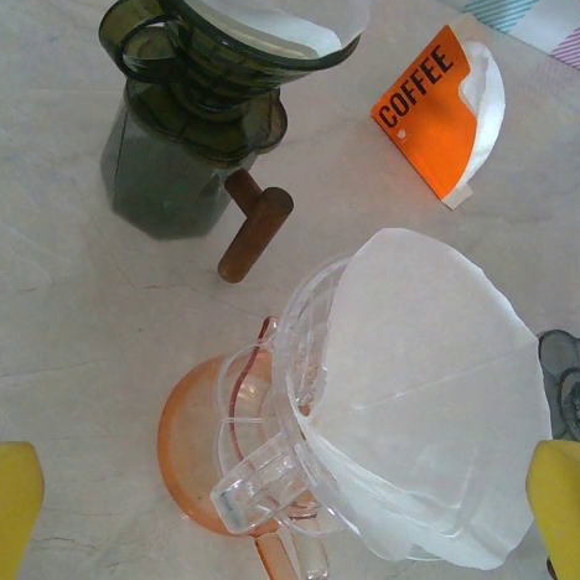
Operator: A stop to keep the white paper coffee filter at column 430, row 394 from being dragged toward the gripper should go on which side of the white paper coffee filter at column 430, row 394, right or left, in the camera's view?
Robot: Left
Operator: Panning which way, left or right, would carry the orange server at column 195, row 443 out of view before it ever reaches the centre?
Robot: Right
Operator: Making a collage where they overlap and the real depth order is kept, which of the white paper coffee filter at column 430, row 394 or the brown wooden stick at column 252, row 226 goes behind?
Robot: The brown wooden stick
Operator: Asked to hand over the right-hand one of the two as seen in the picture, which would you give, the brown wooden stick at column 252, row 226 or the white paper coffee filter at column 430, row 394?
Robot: The white paper coffee filter
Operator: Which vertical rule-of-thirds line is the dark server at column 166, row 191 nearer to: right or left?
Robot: Left
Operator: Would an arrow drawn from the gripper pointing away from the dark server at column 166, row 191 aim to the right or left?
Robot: Right
